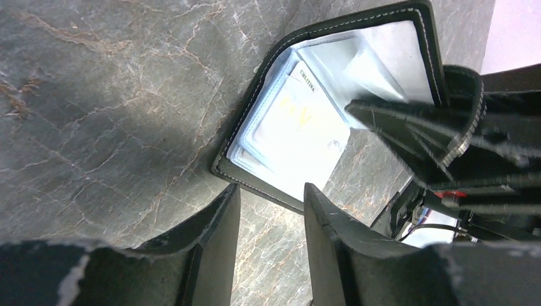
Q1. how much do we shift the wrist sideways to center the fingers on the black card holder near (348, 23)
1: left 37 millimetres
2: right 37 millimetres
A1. 2

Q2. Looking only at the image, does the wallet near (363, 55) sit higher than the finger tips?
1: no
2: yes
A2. 2

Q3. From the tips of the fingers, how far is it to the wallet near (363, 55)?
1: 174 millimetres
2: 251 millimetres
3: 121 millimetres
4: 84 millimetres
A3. 4

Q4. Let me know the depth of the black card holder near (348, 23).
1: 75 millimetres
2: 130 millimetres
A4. 2

